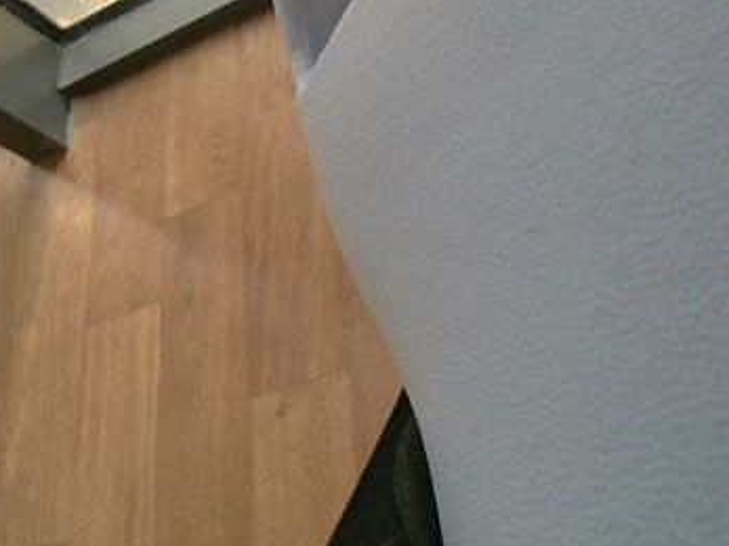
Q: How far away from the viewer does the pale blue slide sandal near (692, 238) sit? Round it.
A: 0.06 m.
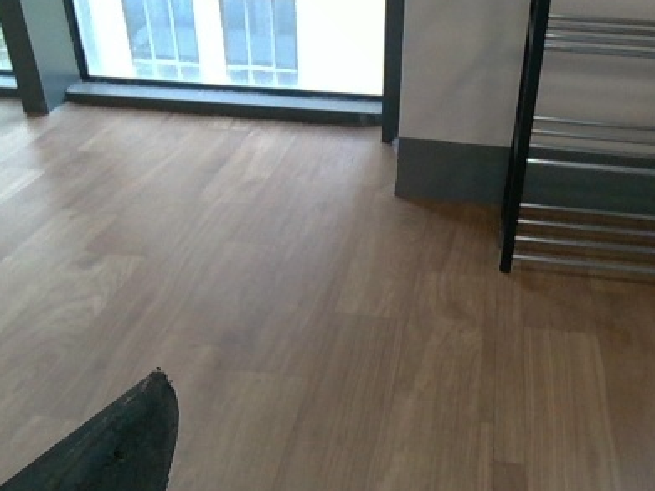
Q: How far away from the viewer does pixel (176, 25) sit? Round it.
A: 1.81 m.
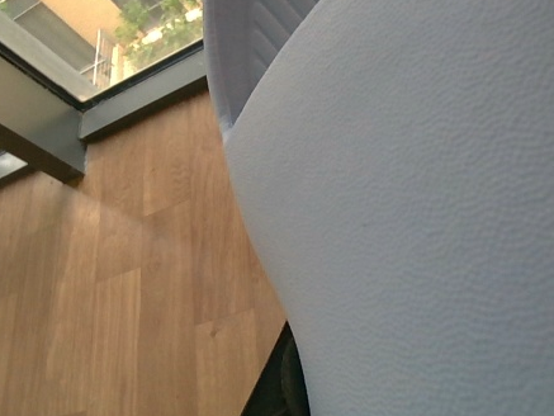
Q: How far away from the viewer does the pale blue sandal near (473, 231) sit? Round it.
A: 0.06 m.
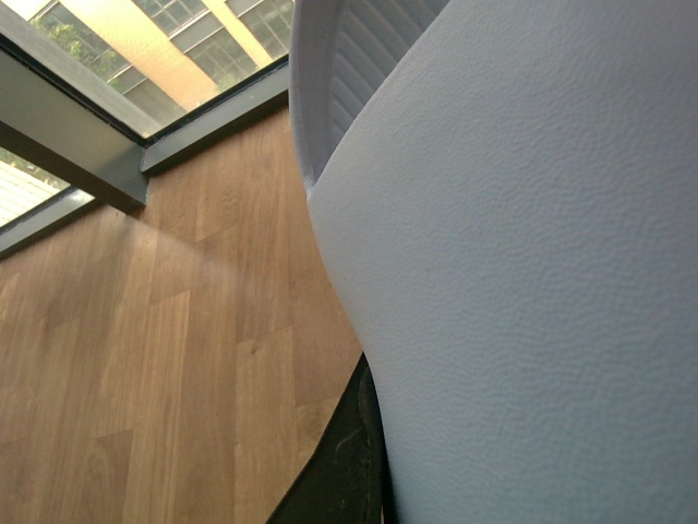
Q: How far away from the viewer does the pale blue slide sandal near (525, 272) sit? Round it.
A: 0.06 m.
